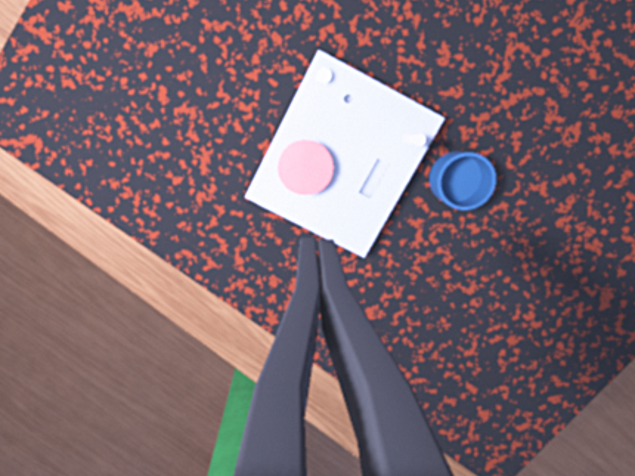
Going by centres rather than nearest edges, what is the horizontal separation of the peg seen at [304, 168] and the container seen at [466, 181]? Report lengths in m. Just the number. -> 0.120
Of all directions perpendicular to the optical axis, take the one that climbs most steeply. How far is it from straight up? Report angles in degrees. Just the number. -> 74
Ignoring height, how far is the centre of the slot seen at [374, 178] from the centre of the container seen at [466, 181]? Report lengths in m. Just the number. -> 0.067
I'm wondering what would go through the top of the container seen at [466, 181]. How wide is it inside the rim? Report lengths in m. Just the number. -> 0.038
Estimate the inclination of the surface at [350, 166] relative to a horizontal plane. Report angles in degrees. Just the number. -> 0
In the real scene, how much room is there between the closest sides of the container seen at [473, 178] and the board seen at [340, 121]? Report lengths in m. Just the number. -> 0.016
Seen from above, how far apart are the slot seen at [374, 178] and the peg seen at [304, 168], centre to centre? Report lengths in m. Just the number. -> 0.053
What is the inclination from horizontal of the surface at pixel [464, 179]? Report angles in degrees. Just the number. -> 0
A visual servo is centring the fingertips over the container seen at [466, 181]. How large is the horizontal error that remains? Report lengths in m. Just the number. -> 0.118
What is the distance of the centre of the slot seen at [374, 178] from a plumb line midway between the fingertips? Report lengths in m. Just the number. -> 0.051
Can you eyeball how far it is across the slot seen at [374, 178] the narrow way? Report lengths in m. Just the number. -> 0.011
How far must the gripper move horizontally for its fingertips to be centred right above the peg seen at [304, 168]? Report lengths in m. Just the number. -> 0.013
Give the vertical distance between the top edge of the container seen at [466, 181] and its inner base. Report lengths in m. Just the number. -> 0.020
